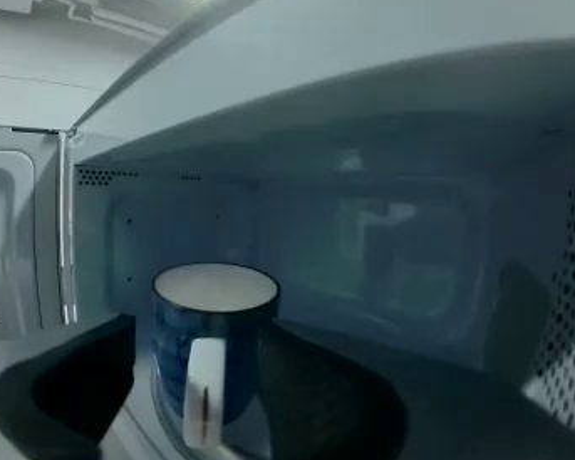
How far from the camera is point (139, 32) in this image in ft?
6.542

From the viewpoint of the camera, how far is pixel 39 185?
0.491 ft

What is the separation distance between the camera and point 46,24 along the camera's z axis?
1.370 metres

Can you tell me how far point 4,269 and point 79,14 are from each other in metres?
3.204

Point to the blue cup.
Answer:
[215, 343]

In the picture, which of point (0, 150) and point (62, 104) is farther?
point (62, 104)

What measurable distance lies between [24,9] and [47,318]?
3390 millimetres

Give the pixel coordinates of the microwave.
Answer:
(523, 267)

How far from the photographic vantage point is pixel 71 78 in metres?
1.804

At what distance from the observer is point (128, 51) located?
2.283 metres

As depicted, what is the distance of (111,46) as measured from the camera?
82.29 inches

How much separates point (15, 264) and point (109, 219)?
0.106m

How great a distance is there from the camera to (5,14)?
3.116ft

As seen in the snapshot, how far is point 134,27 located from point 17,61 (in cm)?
142.6

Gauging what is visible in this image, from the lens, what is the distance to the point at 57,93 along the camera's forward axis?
5.667ft

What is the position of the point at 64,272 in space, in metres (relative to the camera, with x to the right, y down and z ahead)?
(-0.209, 0.051, 0.182)

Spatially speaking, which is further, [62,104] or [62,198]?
[62,104]

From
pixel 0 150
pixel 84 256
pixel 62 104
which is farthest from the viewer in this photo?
pixel 62 104

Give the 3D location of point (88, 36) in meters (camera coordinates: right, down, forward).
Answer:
(-2.194, -2.336, 1.816)
